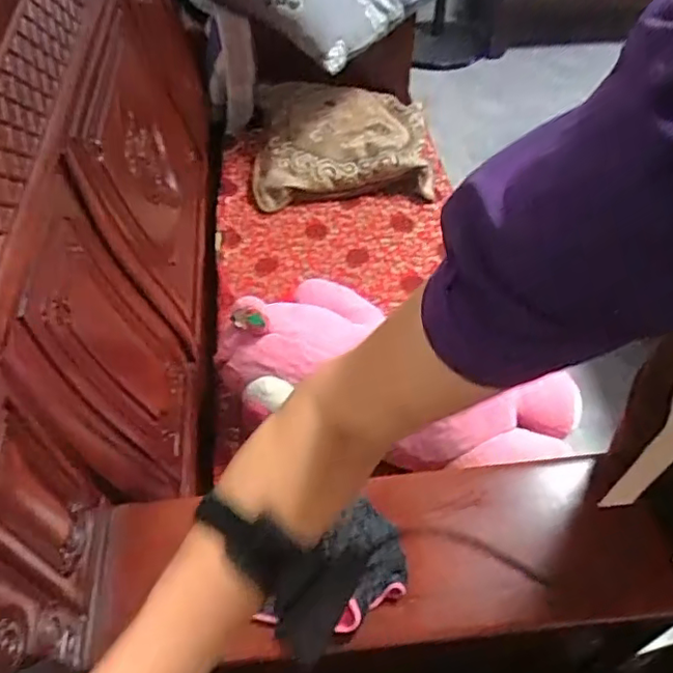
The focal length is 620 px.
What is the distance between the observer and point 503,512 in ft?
2.18

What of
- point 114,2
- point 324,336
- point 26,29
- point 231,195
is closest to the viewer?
point 26,29

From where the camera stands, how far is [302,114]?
141.0cm

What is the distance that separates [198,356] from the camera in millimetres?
1028

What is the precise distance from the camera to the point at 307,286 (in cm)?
108.6

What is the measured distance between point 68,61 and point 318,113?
767mm

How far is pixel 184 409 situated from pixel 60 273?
11.35 inches

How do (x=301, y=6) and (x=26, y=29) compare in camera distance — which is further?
(x=301, y=6)

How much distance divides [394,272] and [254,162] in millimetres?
475

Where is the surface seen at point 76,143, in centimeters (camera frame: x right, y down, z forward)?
(-31.0, -23.0, 72.9)

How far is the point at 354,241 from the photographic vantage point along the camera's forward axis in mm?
1287

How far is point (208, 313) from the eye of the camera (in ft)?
3.79

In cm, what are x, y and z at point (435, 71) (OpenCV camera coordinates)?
(38.1, -102.9, 242.8)

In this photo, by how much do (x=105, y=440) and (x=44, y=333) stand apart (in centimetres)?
14.6

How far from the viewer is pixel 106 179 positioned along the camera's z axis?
2.801ft

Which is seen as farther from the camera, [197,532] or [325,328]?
[325,328]

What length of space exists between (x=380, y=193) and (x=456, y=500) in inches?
32.98

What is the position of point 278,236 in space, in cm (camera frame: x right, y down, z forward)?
(-12.3, -21.1, 131.4)

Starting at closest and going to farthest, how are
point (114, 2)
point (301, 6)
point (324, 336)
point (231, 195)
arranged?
point (324, 336) < point (114, 2) < point (301, 6) < point (231, 195)

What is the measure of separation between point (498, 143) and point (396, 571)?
228.5 cm

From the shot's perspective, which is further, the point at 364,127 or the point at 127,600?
the point at 364,127

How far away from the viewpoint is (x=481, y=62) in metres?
2.52

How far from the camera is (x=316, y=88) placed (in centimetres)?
150.8
